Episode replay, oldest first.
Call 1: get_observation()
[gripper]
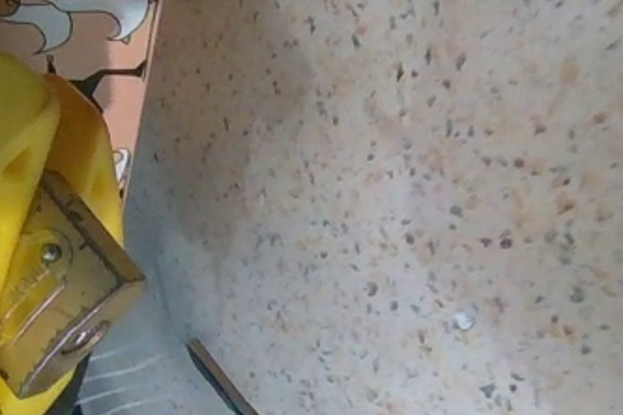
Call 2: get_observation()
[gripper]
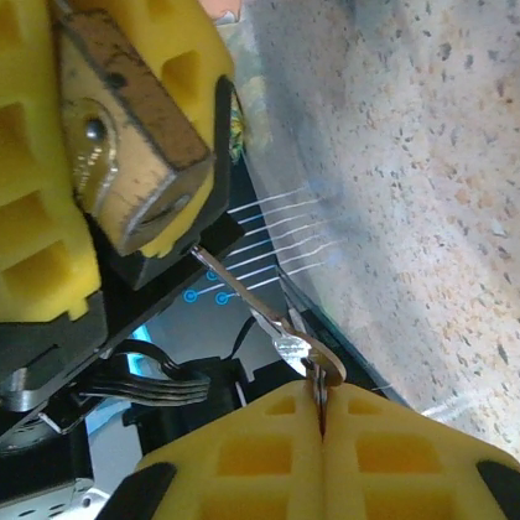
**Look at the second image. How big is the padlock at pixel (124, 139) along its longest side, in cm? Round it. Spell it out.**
Three centimetres.

